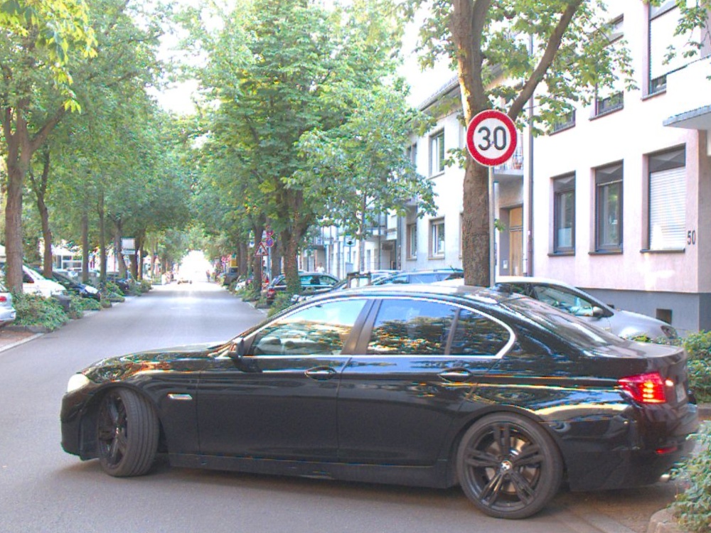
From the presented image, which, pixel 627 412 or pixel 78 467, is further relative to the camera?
pixel 78 467

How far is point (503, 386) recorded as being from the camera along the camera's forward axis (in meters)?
7.45

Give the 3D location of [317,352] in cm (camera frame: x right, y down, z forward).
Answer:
(-27, 58, 822)

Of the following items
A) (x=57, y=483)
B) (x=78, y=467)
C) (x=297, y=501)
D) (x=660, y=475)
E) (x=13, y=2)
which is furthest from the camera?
(x=13, y=2)

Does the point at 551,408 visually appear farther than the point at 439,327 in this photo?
No

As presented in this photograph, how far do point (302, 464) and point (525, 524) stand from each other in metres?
1.67

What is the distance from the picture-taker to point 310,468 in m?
8.00

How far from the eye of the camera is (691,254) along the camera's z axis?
21550 millimetres

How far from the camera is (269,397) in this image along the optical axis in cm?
812

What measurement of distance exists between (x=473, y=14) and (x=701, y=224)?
9612mm

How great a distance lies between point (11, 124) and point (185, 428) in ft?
86.1

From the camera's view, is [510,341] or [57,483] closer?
[510,341]

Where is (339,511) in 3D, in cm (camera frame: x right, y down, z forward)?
(-11, 153, 754)

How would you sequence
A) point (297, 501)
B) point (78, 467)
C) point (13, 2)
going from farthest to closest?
point (13, 2) → point (78, 467) → point (297, 501)

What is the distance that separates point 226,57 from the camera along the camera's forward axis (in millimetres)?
30878

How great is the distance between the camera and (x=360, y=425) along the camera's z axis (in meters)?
7.85

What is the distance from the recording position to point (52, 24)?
18.5 meters

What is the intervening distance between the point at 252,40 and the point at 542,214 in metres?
11.4

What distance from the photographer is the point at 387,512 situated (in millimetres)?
7522

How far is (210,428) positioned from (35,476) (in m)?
1.42

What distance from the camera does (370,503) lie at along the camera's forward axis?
304 inches

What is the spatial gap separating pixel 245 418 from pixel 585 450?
2378 mm

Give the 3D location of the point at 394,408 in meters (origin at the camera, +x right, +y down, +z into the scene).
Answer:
(0.26, 0.91, 7.69)
